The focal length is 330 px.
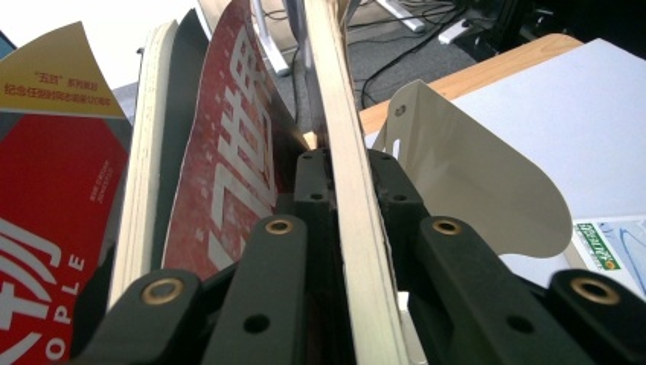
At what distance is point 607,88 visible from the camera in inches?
17.57

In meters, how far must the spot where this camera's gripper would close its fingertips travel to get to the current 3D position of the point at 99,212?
0.10

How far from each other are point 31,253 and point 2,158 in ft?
0.10

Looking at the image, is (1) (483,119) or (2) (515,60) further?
(2) (515,60)

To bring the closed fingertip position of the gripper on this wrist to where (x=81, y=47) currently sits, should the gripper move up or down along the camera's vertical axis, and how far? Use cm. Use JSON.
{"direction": "up", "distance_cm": 4.9}

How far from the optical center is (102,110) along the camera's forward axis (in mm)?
128

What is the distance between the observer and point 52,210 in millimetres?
110

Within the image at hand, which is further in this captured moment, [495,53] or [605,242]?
[495,53]

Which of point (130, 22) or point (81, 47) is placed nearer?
point (81, 47)

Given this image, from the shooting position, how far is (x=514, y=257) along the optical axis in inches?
12.55

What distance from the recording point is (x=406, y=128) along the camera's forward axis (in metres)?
0.26

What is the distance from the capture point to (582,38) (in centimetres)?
135.9

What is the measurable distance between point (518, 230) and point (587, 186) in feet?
0.74

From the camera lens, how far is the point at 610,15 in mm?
1225

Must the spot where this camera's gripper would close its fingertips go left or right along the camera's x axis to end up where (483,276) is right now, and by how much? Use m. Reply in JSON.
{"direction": "right", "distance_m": 0.019}

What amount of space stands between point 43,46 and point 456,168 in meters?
0.23

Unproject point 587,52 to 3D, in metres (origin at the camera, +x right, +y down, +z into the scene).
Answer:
(0.401, -0.197, 0.496)

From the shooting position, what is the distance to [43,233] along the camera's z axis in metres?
0.11

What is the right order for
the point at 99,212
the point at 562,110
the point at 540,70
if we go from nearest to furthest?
the point at 99,212 < the point at 562,110 < the point at 540,70

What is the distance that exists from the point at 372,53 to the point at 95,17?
122.5 cm

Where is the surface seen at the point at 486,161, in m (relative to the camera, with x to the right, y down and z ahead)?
(0.104, -0.013, 0.208)

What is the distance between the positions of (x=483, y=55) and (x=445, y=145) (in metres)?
1.56

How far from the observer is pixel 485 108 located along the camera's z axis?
17.61 inches

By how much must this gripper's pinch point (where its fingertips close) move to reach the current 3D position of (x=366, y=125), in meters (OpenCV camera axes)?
(0.052, -0.082, 0.354)

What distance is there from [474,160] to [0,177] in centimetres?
23.0

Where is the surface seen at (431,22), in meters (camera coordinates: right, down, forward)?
(0.595, -0.874, 1.789)

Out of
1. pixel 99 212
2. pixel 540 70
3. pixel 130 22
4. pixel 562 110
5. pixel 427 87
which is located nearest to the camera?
pixel 99 212
